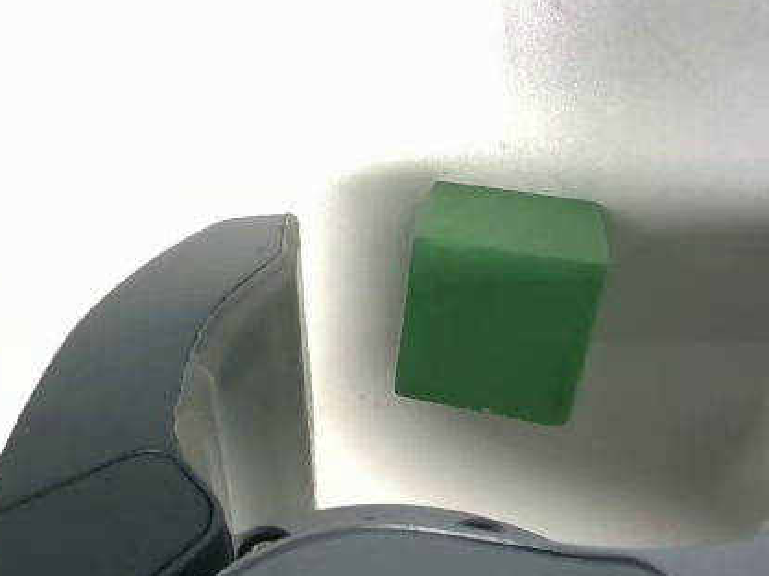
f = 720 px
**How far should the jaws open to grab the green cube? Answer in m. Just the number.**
0.039

